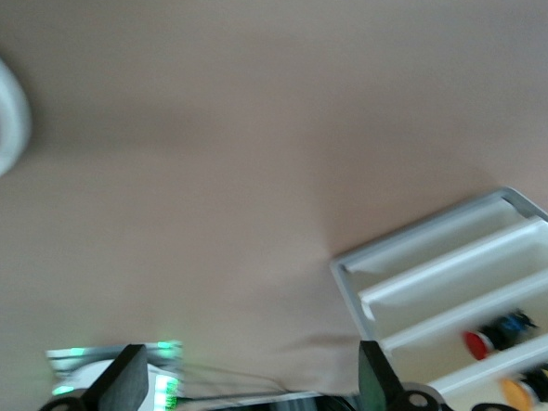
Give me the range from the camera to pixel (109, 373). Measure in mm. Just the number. 123
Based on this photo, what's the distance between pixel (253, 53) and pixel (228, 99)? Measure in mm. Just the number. 51
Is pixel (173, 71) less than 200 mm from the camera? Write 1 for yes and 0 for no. 0
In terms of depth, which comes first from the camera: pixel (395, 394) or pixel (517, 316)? pixel (395, 394)
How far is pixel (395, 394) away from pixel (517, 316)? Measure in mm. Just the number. 400
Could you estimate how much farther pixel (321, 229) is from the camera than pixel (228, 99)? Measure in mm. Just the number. 133
